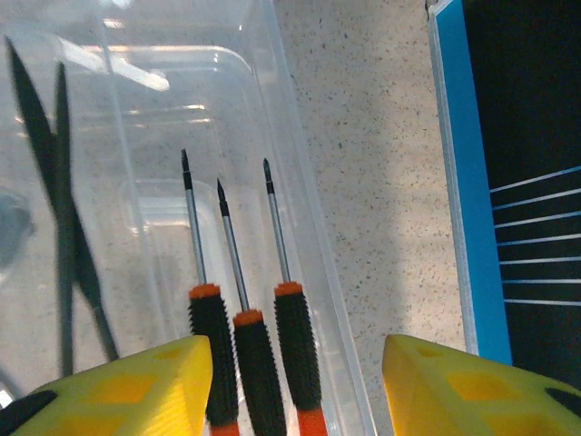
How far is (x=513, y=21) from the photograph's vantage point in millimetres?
343

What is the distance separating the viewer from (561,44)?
0.30m

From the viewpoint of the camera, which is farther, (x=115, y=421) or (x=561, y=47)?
(x=561, y=47)

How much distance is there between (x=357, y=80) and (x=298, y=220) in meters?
0.14

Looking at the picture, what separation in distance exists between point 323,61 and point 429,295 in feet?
0.72

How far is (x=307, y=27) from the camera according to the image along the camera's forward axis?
0.30 m

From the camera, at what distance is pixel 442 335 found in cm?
30.3

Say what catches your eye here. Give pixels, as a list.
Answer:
- clear case (300, 209)

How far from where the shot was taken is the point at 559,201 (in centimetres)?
30.2

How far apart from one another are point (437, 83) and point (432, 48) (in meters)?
0.04

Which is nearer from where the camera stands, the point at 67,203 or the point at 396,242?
the point at 67,203

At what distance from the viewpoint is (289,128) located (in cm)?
27.9

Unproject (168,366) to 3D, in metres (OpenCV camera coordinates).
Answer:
(-0.025, 0.030, 0.073)

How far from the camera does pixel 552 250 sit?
307 mm

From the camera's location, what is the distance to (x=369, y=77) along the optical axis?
31.9 cm

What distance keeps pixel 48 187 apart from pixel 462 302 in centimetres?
31.6

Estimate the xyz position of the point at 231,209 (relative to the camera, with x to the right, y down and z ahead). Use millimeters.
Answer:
(-43, -9, 251)

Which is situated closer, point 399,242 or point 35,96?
point 35,96
